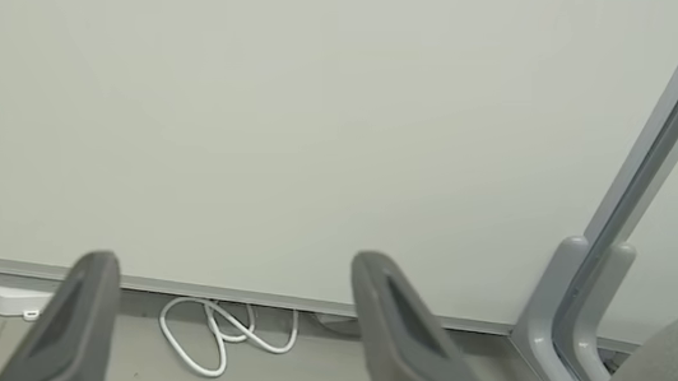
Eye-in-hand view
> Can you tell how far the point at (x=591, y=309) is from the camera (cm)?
Its depth is about 94.0 cm.
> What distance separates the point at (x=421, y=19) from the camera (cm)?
Estimated at 69.0 cm.
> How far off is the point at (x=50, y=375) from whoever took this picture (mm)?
Roughly 70 mm.
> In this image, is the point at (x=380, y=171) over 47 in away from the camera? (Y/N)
N
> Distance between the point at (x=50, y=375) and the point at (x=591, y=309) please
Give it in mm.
They're about 969 mm apart.
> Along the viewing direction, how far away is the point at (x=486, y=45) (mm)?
721 mm.
